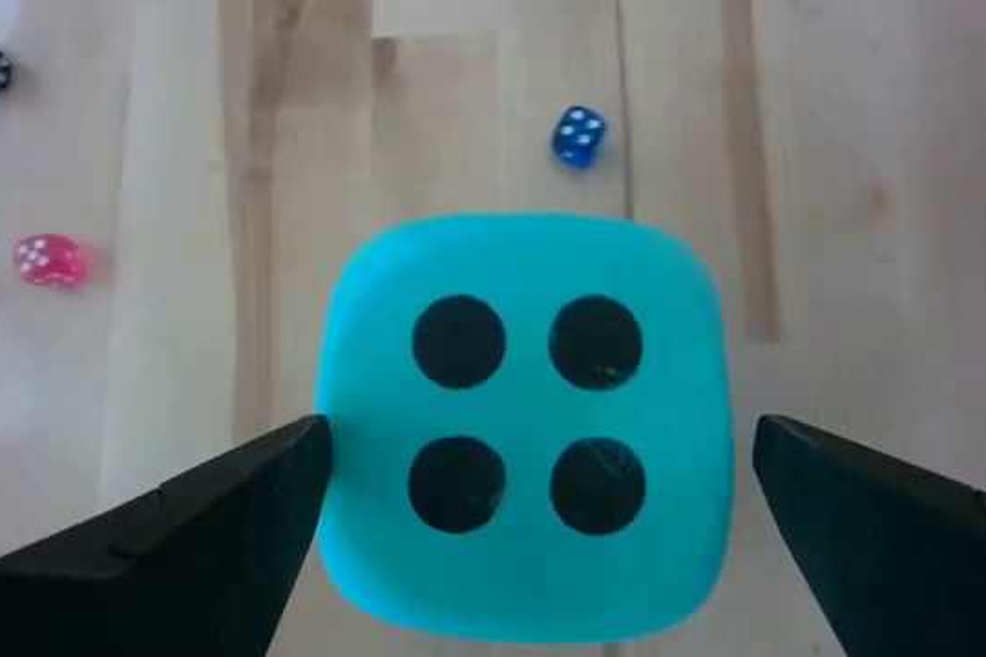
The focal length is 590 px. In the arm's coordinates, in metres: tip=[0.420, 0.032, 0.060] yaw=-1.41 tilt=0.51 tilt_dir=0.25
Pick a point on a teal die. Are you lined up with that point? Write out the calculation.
Teal die: at (526, 407)
Where the gripper would land: (547, 437)
Gap right in the picture ~ -0.003 m
Gap up in the picture ~ 0.006 m
Picture right, in the arm's axes = (cos(yaw), sin(yaw)) = (cos(-1.41), sin(-1.41)) = (0.160, -0.987)
Picture up, in the arm's axes = (-sin(yaw), cos(yaw)) = (0.987, 0.160)
Move = gap right * picture right + gap up * picture up = -0.003 * (0.160, -0.987) + 0.006 * (0.987, 0.160) = (0.005, 0.004) m
Goal = tip + move = (0.420, 0.032) + (0.005, 0.004) = (0.425, 0.036) m
Distance to move = sqrt(0.005**2 + 0.004**2) = 0.006 m
Lined up (within 0.02 m)? 0.006 < 0.02, so yes
